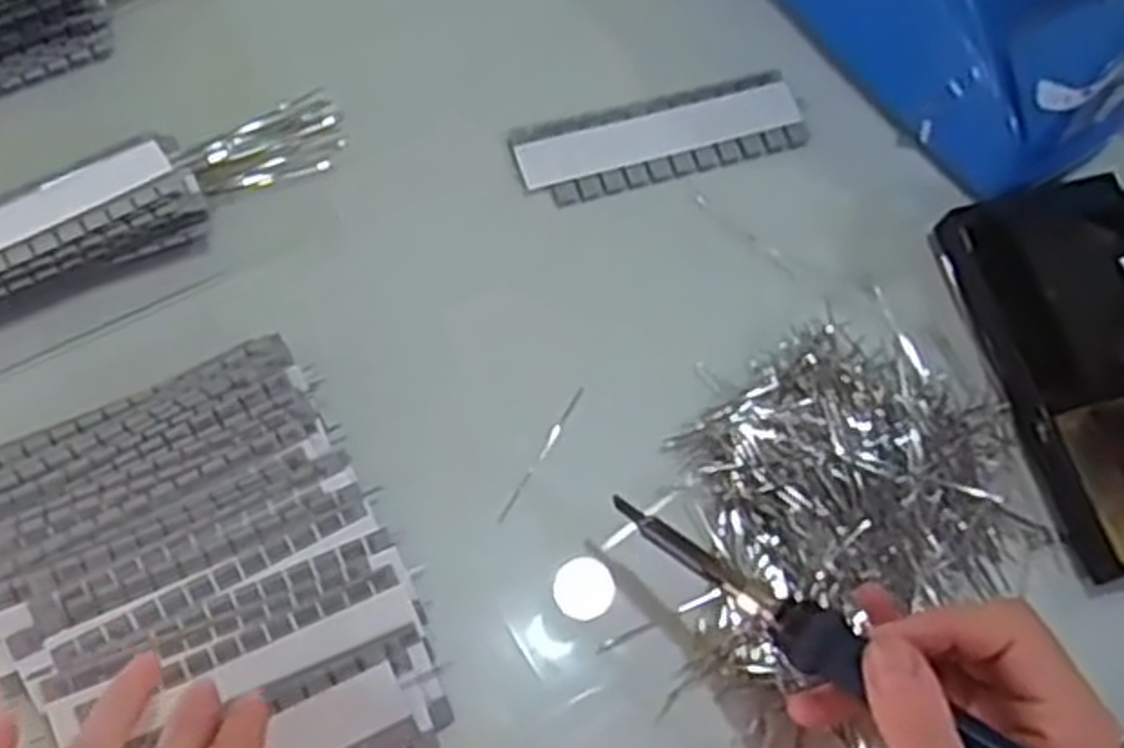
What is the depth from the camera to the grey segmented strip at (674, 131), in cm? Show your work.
Edges: (518, 175), (800, 107)
Physical size parallel to the image plane ~ 12.5 cm
Apparent size = sqrt((800 - 518)**2 + (175 - 107)**2) = 290 px
Focal length ~ 1130 px
Distance = focal length * physical size / apparent size = 1130 * 12.5 / 290 = 48.7 cm
